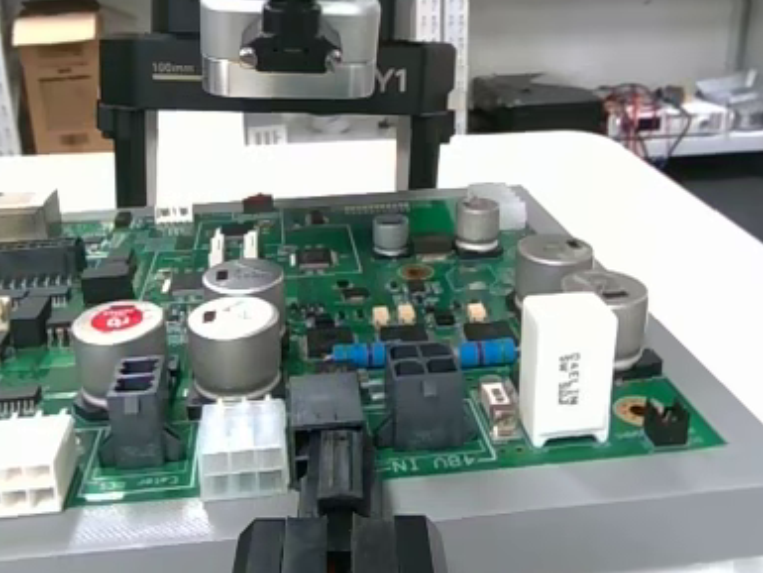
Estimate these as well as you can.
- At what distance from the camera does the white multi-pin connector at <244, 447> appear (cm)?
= 13.4
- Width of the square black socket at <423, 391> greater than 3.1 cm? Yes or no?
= No.
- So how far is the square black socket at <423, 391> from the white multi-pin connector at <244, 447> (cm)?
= 3.4
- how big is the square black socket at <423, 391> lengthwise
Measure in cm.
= 2.0
